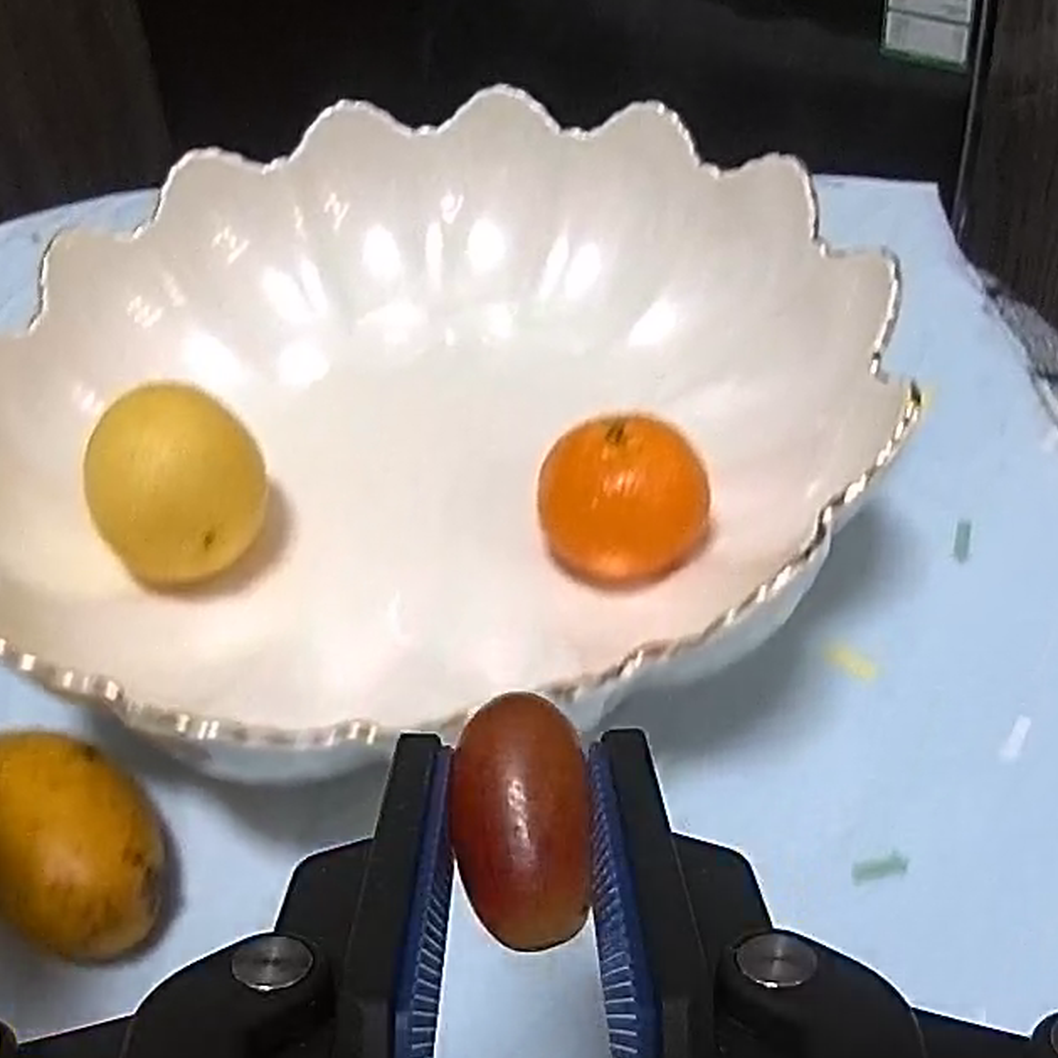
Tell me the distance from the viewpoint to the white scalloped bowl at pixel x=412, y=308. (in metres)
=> 0.382 metres
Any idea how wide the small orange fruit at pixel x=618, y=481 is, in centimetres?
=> 4.6 centimetres
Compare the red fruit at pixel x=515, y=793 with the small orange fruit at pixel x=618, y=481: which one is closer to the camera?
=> the red fruit
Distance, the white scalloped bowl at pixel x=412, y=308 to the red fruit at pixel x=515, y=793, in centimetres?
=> 29.4 centimetres
